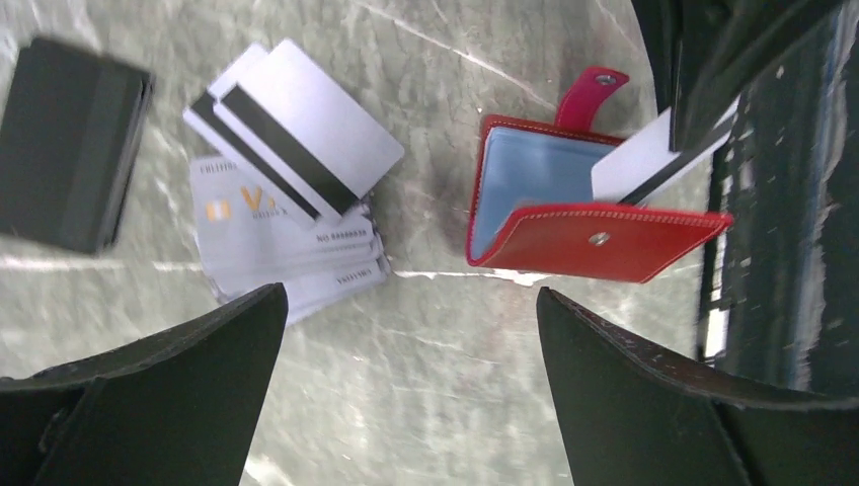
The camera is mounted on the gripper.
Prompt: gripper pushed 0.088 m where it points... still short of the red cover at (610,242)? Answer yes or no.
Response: No

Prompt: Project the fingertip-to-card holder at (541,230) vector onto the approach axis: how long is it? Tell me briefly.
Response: 0.042 m forward.

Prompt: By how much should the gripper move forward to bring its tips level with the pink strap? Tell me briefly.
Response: 0.127 m forward.

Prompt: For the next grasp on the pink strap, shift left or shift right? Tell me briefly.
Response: right

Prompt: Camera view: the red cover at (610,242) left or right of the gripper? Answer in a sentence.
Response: For the red cover at (610,242), it's right.

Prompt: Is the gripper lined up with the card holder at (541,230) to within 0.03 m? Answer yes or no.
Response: No

